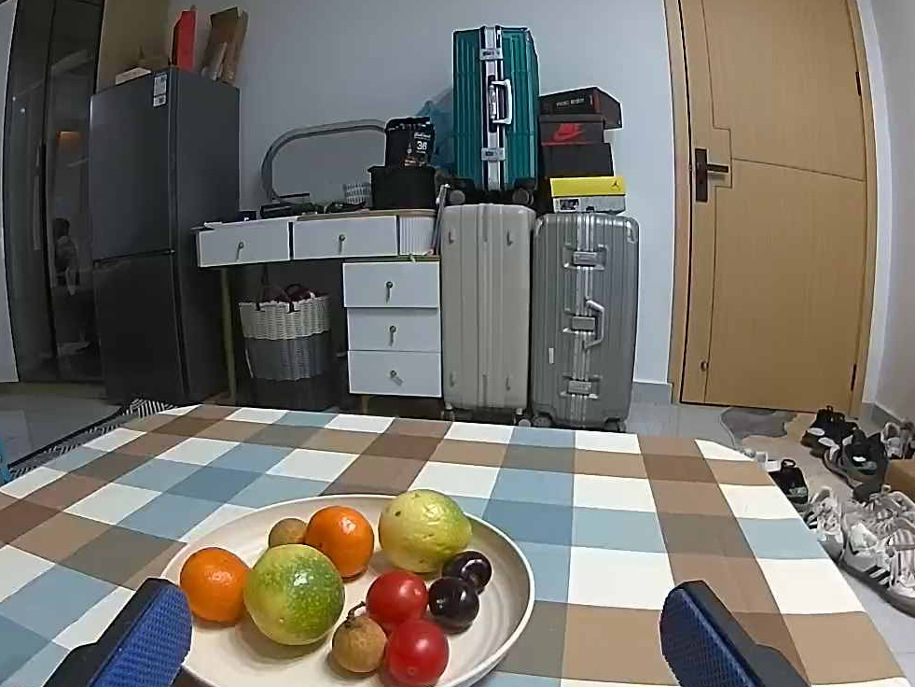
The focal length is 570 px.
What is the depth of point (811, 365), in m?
2.069
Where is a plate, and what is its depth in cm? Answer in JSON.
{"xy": [261, 676], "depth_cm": 24.4}
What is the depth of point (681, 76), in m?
1.840
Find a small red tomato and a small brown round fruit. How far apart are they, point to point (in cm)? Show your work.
Small red tomato: pixel (417, 654), depth: about 23.1 cm
Small brown round fruit: pixel (360, 642), depth: about 24.3 cm
Offset across the image: about 2.6 cm
Depth offset = 24.3 - 23.1 = 1.2 cm
Straight-line distance = sqrt(offset across the image^2 + depth offset^2) = sqrt(2.6^2 + 1.2^2) = 2.9 cm
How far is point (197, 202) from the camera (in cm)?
214.5
